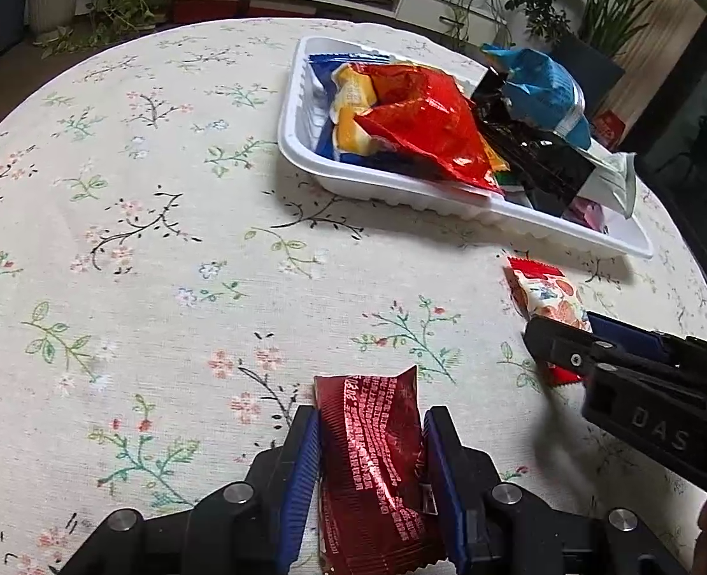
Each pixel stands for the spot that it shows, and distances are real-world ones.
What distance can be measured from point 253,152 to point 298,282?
3.75 inches

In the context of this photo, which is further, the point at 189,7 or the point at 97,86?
the point at 189,7

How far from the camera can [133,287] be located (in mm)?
140

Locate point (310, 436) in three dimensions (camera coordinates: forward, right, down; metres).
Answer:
(0.104, -0.012, 0.041)

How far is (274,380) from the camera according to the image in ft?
0.442

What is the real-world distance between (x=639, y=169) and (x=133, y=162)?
2930 mm

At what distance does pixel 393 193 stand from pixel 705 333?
0.325 metres

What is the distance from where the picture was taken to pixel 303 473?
8.8 cm

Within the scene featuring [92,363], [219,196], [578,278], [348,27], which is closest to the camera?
[92,363]

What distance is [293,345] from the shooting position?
0.146 m

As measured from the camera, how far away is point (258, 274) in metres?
0.162

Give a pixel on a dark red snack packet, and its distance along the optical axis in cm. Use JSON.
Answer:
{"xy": [374, 484], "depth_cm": 10.3}

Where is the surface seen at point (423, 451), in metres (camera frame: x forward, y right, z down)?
(0.111, 0.021, 0.050)

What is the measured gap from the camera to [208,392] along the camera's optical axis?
0.410ft

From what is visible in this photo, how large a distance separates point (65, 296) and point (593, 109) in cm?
256.1

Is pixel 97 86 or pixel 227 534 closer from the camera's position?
pixel 227 534

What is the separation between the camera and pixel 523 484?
0.130 metres

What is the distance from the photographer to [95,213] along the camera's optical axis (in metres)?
0.156
